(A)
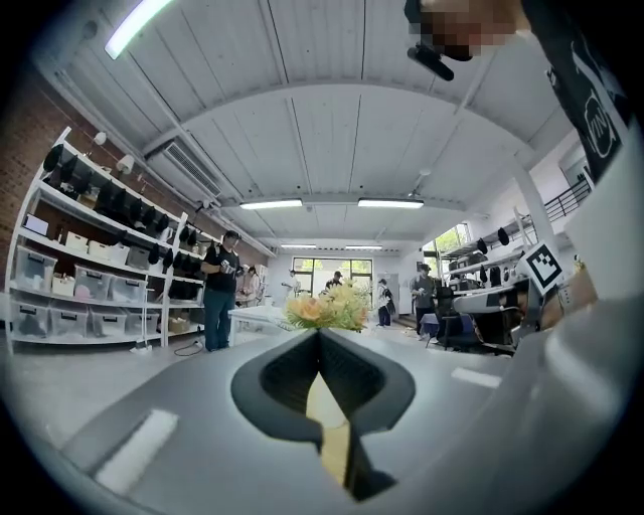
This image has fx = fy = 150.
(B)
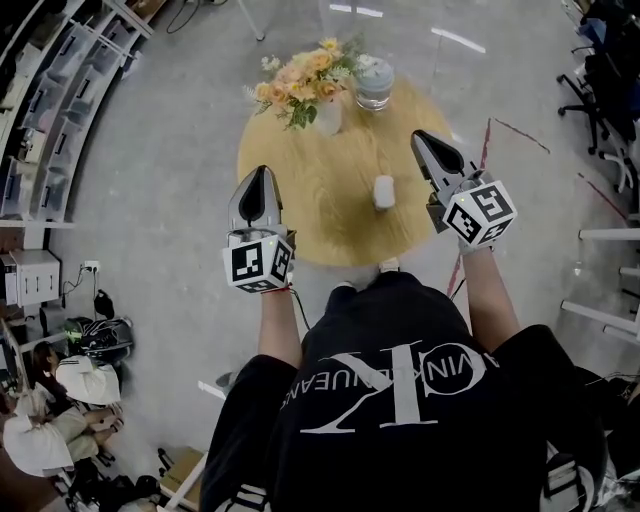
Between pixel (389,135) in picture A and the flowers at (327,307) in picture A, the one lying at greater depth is pixel (389,135) in picture A.
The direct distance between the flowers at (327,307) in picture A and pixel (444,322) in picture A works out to 2.11 m.
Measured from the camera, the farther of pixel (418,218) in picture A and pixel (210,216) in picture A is pixel (418,218) in picture A.
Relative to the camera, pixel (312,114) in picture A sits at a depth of 1.41 m.
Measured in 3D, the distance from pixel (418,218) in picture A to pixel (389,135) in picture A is 2.63 m.
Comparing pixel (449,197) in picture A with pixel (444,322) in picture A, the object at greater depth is pixel (449,197) in picture A.
